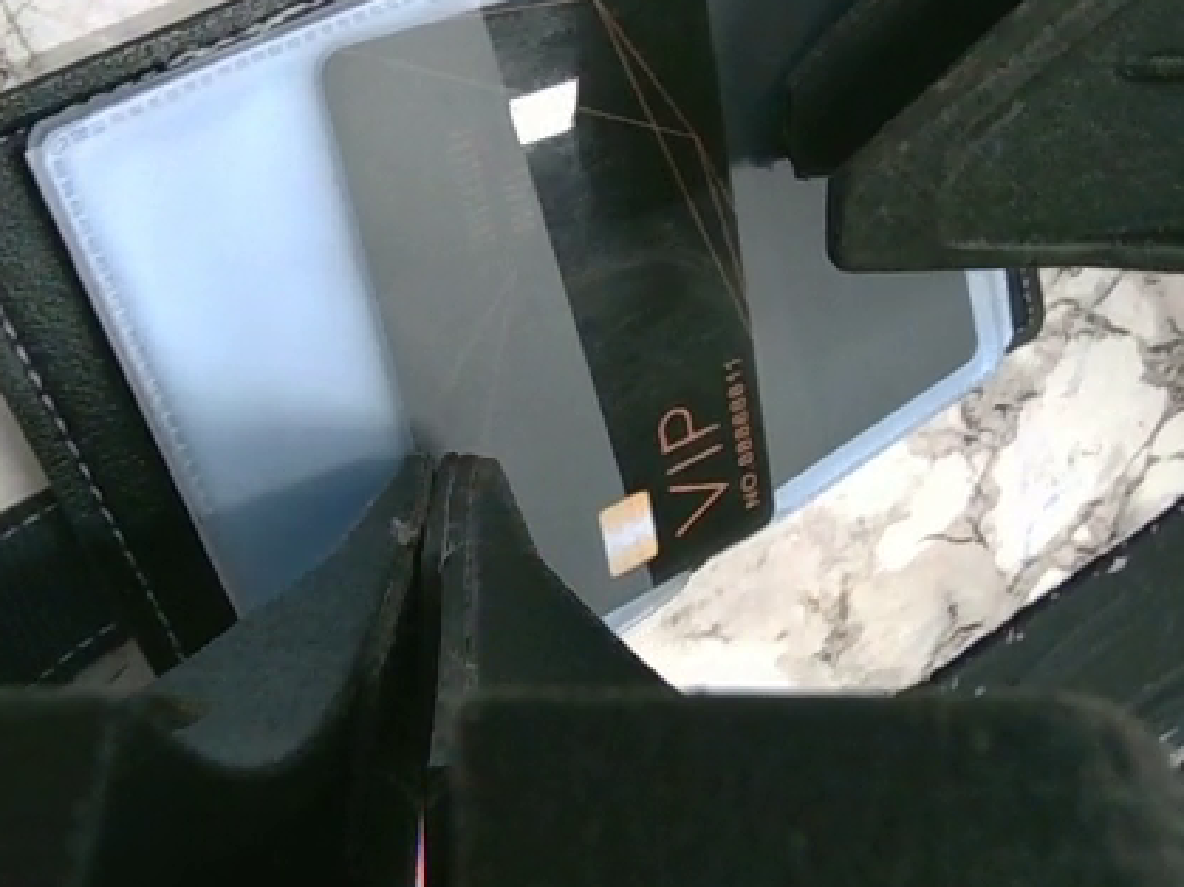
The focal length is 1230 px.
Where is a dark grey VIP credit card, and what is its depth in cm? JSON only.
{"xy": [527, 117], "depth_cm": 15.0}
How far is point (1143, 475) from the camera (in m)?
0.262
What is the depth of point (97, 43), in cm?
13.0
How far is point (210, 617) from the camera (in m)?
0.142
